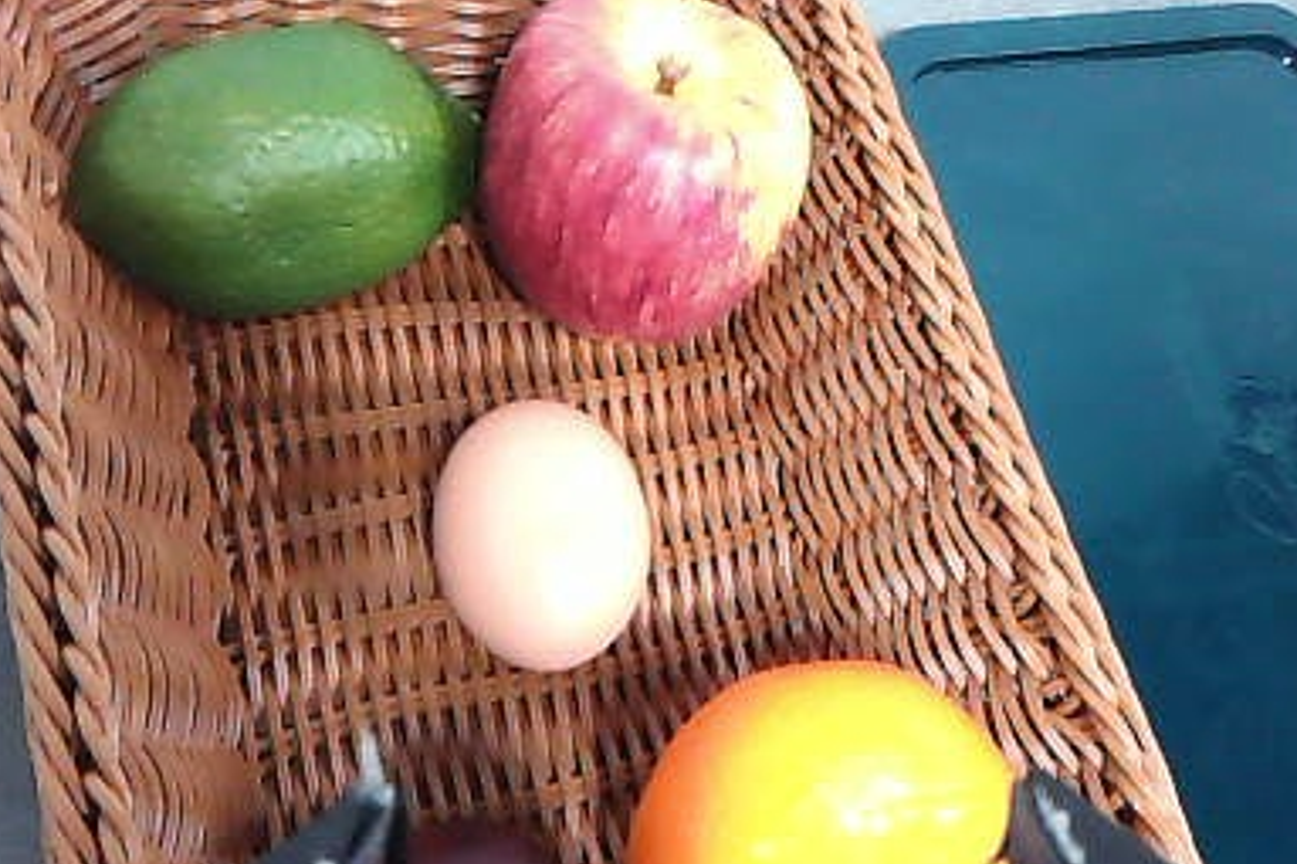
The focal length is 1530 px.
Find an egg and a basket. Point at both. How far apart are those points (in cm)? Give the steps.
Egg: pixel (546, 533), depth ≈ 30.4 cm
Basket: pixel (106, 564), depth ≈ 27.1 cm
Offset across the image ≈ 7.4 cm
Depth offset = 30.4 - 27.1 = 3.3 cm
Straight-line distance = sqrt(offset across the image^2 + depth offset^2) = sqrt(7.4^2 + 3.3^2) = 8.1 cm
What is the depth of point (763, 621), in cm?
35.3
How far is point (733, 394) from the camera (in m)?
0.374
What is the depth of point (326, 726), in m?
0.315
